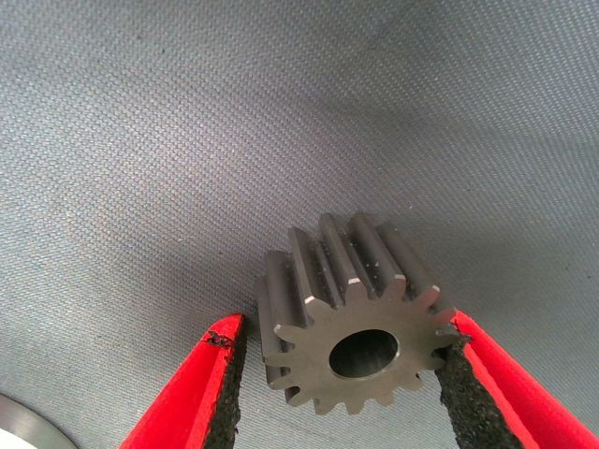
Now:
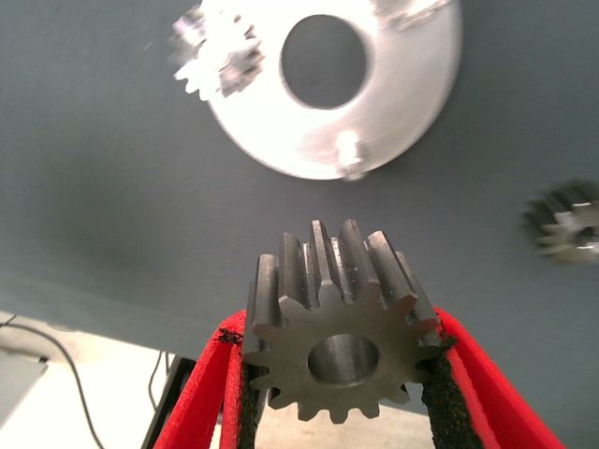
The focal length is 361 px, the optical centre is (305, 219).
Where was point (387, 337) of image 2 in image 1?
on the gripper
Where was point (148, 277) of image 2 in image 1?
out of view
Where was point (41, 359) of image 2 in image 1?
out of view
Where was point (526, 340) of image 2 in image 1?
out of view
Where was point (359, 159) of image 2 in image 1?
out of view
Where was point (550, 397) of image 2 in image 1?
out of view
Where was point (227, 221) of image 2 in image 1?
out of view
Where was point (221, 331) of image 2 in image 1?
on the gripper
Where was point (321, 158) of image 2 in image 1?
out of view
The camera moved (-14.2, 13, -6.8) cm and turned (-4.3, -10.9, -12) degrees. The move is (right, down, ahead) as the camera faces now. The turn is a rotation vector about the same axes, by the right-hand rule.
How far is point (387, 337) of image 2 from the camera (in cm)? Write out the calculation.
In image 1: it moves with the camera, so can't triangulate
Depth by eye ≈ 7.3 cm
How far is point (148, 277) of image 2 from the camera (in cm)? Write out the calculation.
In image 1: out of view, so can't triangulate
Depth by eye ≈ 30.0 cm
